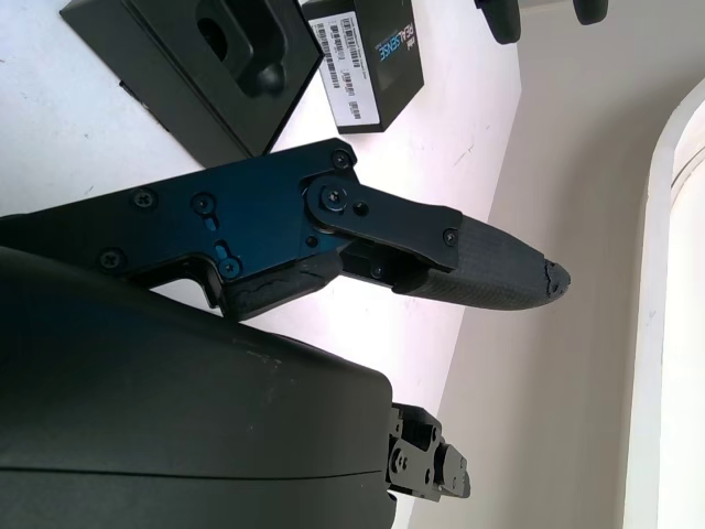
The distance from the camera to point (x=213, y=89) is 6.9 in.
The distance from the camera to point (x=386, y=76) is 11.8 in.
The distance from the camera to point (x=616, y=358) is 29.7 in.
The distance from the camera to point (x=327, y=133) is 12.3 in.
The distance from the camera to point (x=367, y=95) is 11.5 in.
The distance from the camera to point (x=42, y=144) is 6.3 in.
